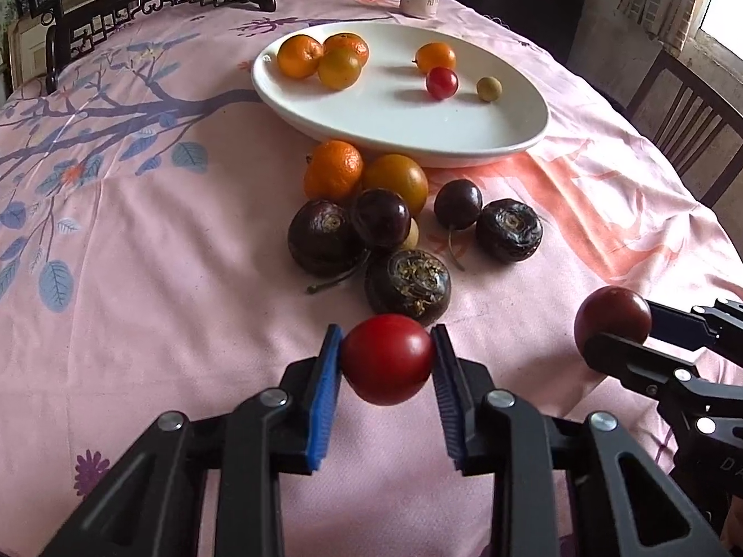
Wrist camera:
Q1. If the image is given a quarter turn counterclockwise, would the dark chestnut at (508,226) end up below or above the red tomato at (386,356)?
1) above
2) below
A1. 1) above

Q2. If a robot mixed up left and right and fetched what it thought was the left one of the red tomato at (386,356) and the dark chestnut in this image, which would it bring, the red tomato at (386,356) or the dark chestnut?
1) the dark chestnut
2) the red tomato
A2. 1) the dark chestnut

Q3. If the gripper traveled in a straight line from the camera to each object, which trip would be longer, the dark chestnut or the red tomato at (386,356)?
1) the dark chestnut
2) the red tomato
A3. 1) the dark chestnut

